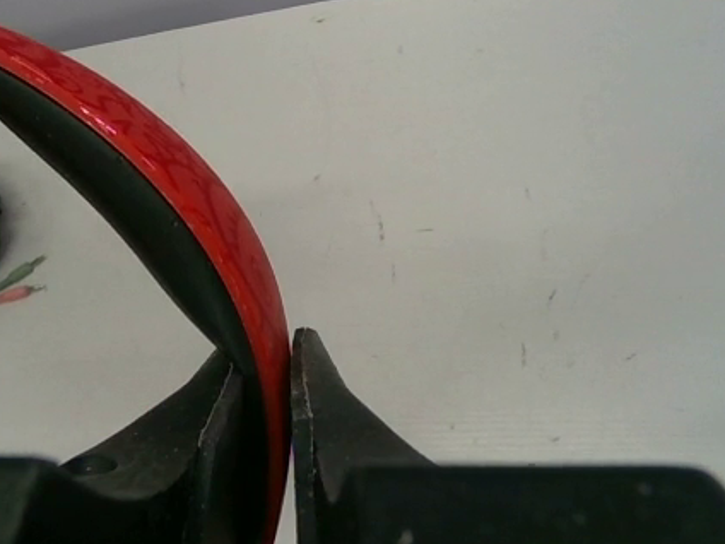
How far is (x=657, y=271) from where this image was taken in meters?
0.446

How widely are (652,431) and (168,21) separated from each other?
52.0 cm

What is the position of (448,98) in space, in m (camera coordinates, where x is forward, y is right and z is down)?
(0.526, 0.066, -0.134)

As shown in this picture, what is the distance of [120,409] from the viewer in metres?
0.476

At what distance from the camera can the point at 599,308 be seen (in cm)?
44.4

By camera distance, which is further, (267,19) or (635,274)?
(267,19)

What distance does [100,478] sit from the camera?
0.070m

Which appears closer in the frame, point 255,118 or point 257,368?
point 257,368

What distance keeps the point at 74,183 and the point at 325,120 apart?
1.449 ft

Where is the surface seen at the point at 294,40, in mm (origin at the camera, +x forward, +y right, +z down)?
(577, -59, -201)

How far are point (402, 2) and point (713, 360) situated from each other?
365mm

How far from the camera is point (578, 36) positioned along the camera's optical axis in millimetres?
526

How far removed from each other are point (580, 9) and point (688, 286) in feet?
0.777

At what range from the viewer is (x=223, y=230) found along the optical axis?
0.112m

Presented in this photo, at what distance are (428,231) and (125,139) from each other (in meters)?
0.390

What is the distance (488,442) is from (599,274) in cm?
13.2

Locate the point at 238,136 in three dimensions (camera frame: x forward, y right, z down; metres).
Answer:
(0.549, -0.103, -0.113)

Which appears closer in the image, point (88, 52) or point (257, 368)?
point (257, 368)

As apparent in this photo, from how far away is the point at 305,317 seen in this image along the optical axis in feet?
1.566

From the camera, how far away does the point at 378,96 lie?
53.8 centimetres

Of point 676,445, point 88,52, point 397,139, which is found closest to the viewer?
point 676,445

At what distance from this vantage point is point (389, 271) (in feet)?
1.573

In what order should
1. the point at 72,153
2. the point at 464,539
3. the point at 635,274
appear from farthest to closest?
the point at 635,274 > the point at 72,153 > the point at 464,539
